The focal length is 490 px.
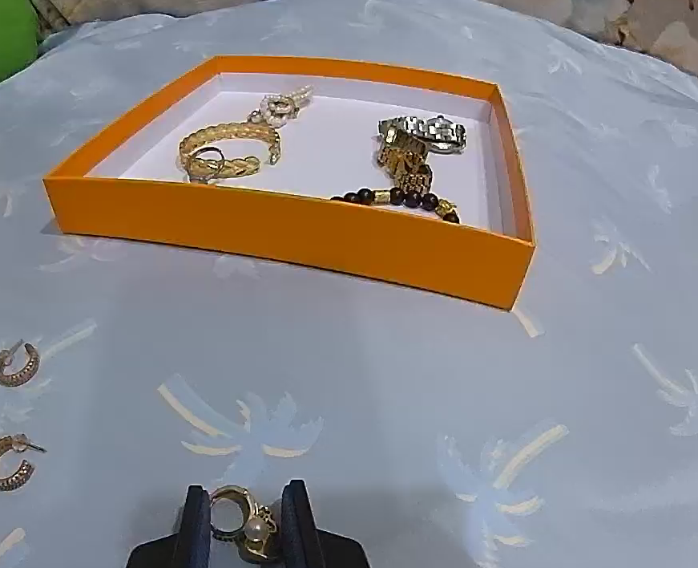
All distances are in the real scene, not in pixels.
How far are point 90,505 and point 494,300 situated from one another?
0.157 m

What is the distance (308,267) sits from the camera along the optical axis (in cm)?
19.8

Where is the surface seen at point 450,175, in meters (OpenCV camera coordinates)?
(0.058, -0.061, 0.271)

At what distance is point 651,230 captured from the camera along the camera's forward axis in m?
0.257

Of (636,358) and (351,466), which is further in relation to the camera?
(636,358)

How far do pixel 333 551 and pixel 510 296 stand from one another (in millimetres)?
126

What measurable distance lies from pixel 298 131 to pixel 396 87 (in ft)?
0.293

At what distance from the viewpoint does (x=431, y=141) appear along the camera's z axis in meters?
0.290

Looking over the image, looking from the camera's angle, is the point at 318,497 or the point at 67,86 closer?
the point at 318,497

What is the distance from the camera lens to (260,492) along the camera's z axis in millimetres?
123

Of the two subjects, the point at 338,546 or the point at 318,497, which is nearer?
the point at 338,546

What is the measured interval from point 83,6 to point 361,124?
478 mm

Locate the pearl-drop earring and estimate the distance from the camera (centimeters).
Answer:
(246,521), 11.3 centimeters

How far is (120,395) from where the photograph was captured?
0.144 meters

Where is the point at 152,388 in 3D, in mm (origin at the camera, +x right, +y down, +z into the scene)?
(-62, 33, 147)

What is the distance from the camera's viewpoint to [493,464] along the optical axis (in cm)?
13.6

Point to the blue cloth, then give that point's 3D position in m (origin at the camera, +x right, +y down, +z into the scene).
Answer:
(564,404), at (0.075, 0.037, 0.156)

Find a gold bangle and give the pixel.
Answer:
(231,150)

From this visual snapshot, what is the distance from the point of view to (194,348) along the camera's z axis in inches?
6.35

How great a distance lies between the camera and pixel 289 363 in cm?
16.0
